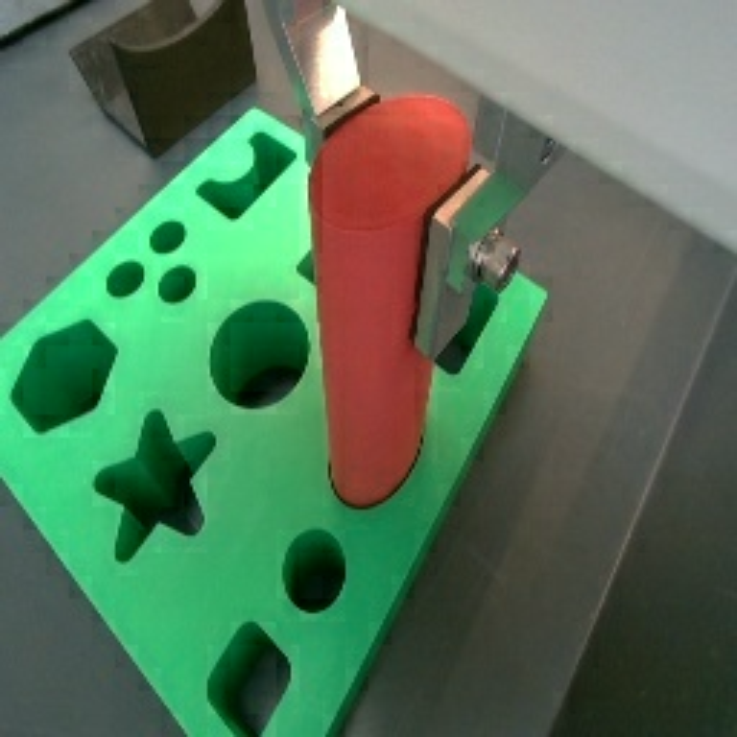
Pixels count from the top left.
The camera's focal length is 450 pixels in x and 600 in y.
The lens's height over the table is 0.240 meters.
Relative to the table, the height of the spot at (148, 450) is 0.040 meters.
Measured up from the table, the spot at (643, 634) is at 0.032 meters.
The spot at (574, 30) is 0.208 meters above the table.
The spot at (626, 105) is 0.204 meters above the table.
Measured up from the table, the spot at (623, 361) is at 0.000 meters.
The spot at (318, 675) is 0.049 meters above the table.
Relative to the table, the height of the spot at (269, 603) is 0.049 meters.
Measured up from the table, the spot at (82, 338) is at 0.040 meters.
